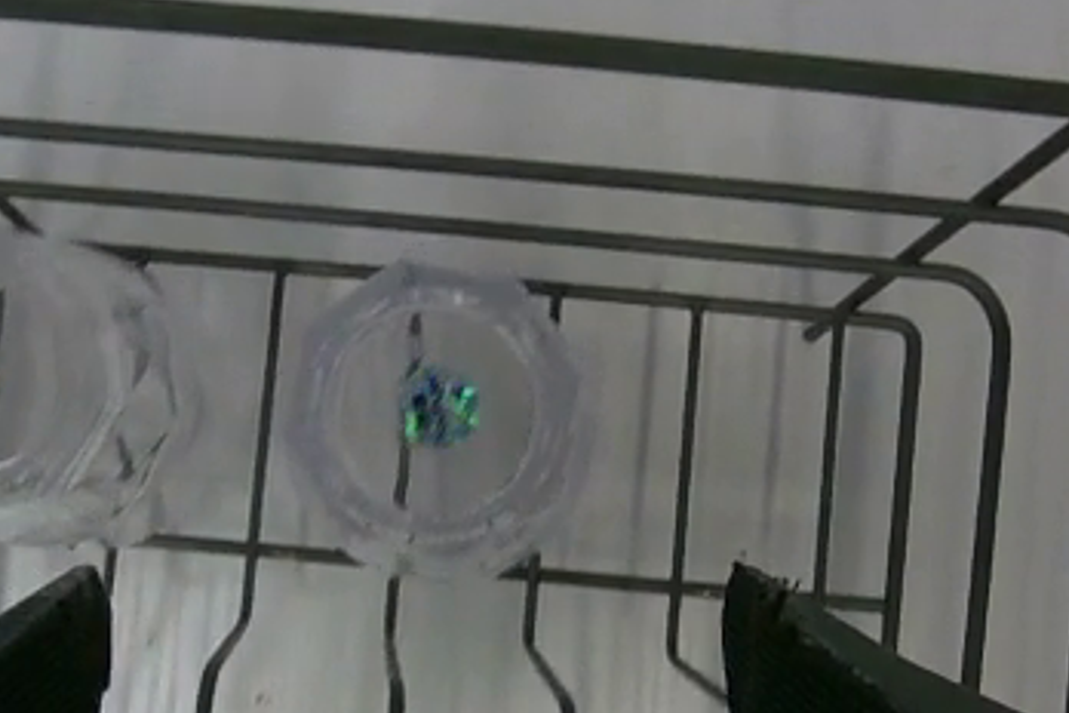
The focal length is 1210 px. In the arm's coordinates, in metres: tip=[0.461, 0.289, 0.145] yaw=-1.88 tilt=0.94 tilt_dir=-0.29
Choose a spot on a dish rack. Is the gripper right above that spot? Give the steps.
Dish rack: at (637, 247)
Spot straight below the gripper: (419, 579)
Gap right in the picture ≈ 0.049 m
Gap up in the picture ≈ 0.071 m
Picture right, in the arm's axes = (cos(yaw), sin(yaw)) = (cos(-1.88), sin(-1.88)) = (-0.304, -0.953)
Picture up, in the arm's axes = (-sin(yaw), cos(yaw)) = (0.953, -0.304)
Move = gap right × picture right + gap up × picture up = 0.049 × (-0.304, -0.953) + 0.071 × (0.953, -0.304) = (0.053, -0.068) m
New position = tip + move = (0.461, 0.289) + (0.053, -0.068) = (0.514, 0.221) m
Distance to move = √(0.053² + (-0.068)²) = 0.086 m
Lined up (within 0.02 m)? 0.086 ≥ 0.02, so no
